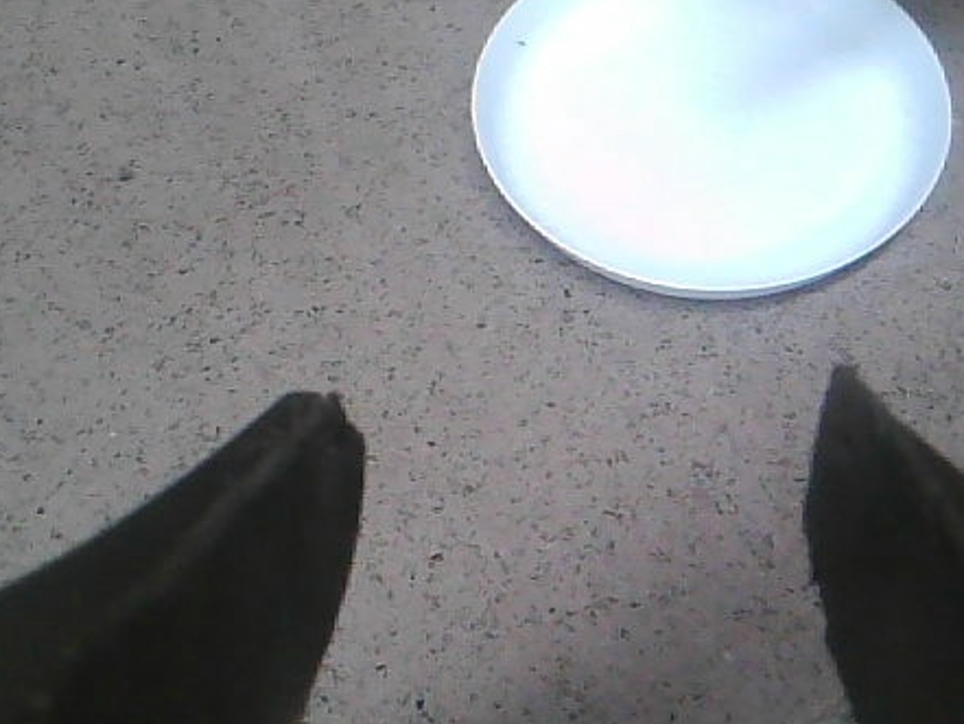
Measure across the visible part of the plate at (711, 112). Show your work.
Actual size ~ 18.1 cm
Edges: (473, 115), (949, 115)
Size in pixels = 949 - 473 = 476 px
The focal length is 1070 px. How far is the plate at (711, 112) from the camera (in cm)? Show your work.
Distance from the camera = focal length * actual size / size in pixels = 1070 * 18.1 / 476 = 40.7 cm
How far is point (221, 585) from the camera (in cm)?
8.6
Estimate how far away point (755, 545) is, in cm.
33.0
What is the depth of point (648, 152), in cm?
41.6
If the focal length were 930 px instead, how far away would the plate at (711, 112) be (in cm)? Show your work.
Distance from the camera = focal length * actual size / size in pixels = 930 * 18.1 / 476 = 35.4 cm
